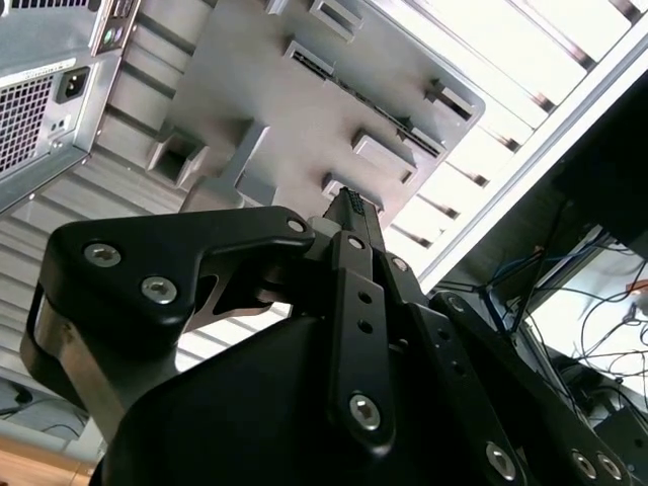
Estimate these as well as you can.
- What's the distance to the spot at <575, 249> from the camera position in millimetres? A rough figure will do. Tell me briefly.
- Roughly 1118 millimetres from the viewpoint.
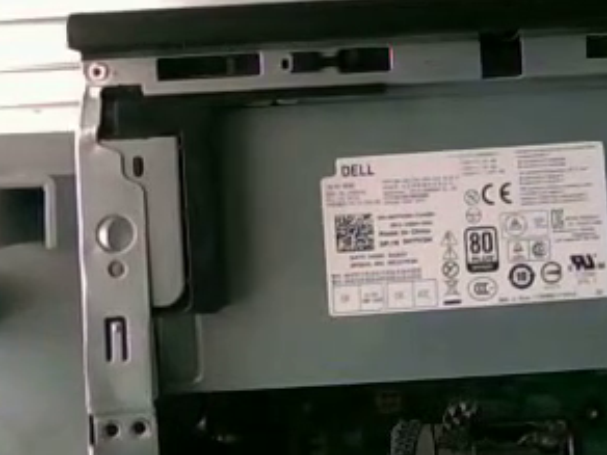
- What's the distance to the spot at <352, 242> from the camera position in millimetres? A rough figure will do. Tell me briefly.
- Roughly 224 millimetres from the viewpoint.
